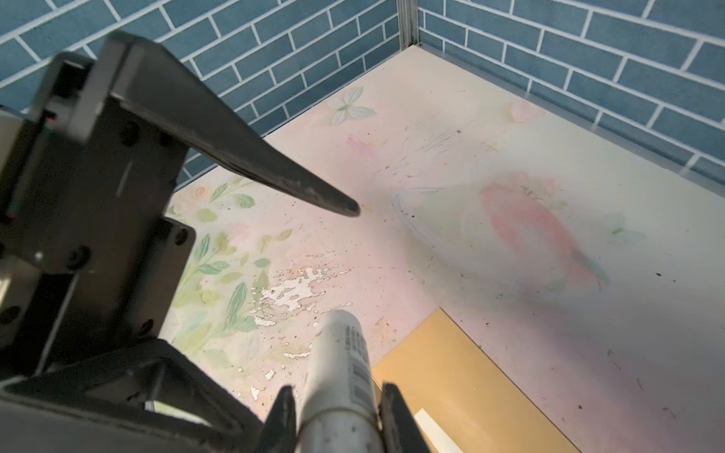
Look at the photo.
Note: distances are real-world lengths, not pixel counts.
A straight line from the spot at (x=554, y=452) to the spot at (x=703, y=73) would be 432 mm long.
Of the spot at (x=72, y=309) and the spot at (x=703, y=73), the lower depth value goes to the spot at (x=72, y=309).
Looking through the camera, the spot at (x=554, y=452) is about 316 mm away.
From the viewpoint of this photo, the spot at (x=42, y=387) is 86 mm away.
The spot at (x=582, y=269) has a depth from the camera of 403 mm.
Judging by eye, the spot at (x=519, y=247) is 430 mm from the camera.
From the viewpoint of this photo, the spot at (x=385, y=228) is 479 mm away.
